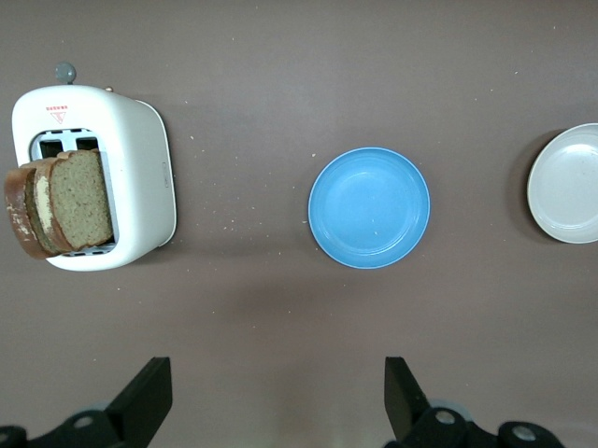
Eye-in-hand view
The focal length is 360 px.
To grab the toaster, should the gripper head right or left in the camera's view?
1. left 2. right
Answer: 1.
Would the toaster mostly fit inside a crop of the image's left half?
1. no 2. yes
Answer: 2.
